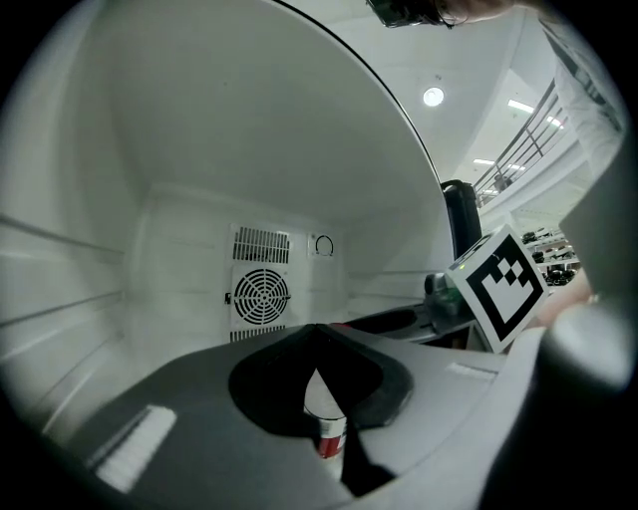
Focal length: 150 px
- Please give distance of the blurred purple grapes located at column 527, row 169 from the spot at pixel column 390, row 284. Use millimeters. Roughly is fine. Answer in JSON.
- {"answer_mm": null}
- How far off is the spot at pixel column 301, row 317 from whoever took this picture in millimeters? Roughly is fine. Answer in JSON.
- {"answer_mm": 251}
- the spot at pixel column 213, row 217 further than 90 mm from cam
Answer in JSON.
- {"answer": true}
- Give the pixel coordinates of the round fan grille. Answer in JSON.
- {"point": [262, 296]}
